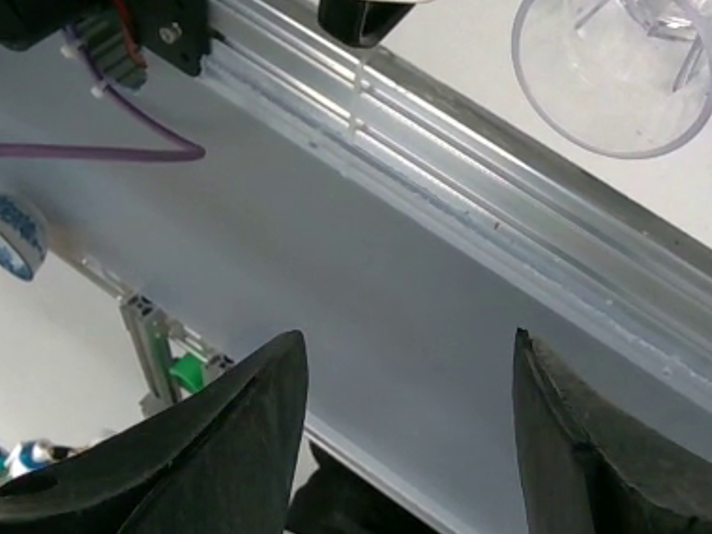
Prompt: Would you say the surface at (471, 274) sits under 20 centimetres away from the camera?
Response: no

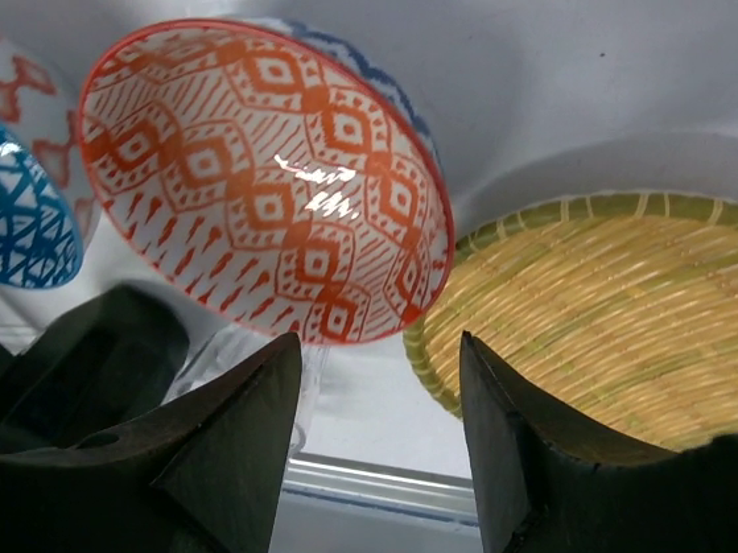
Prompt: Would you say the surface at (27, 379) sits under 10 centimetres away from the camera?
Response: no

